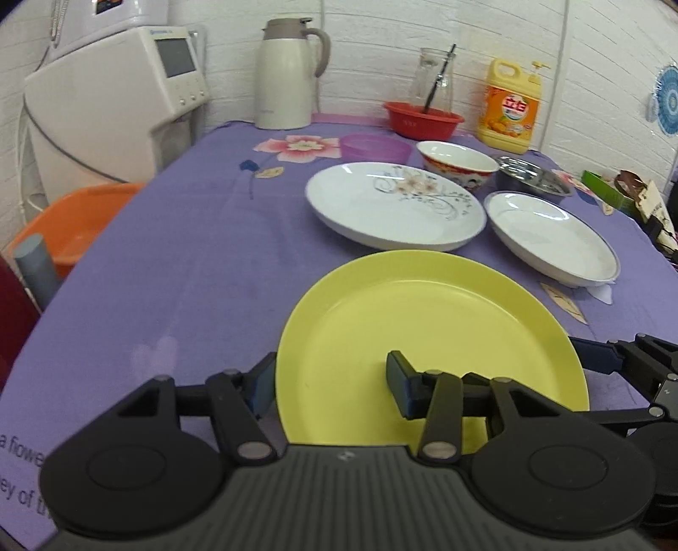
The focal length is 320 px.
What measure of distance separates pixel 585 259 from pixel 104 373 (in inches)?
18.37

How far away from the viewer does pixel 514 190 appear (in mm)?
375

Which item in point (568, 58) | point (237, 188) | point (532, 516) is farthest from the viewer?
point (568, 58)

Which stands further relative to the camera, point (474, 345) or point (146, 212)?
point (146, 212)

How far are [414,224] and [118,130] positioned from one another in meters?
0.612

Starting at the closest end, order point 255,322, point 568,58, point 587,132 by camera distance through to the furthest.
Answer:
point 255,322, point 568,58, point 587,132

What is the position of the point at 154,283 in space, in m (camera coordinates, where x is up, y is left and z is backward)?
(-0.001, 0.155, -0.218)

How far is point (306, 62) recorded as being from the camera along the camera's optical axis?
1.749 feet

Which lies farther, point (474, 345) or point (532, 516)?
point (474, 345)

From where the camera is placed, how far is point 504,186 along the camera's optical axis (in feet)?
1.283

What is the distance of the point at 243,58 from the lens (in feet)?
1.945

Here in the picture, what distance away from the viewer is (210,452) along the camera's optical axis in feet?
0.181

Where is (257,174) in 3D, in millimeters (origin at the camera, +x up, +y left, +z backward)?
(141, 121, -389)

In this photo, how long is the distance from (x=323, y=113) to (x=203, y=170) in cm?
42.1

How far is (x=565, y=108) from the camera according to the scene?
26.60 inches

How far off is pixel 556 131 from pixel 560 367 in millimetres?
910

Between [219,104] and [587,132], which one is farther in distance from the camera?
[587,132]

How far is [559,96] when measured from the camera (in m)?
0.650

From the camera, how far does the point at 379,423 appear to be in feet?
0.458

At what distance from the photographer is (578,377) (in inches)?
5.63

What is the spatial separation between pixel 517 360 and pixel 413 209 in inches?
8.19

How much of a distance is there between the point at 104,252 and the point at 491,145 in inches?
31.13

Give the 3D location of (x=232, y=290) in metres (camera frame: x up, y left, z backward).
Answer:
(-0.006, 0.085, -0.221)
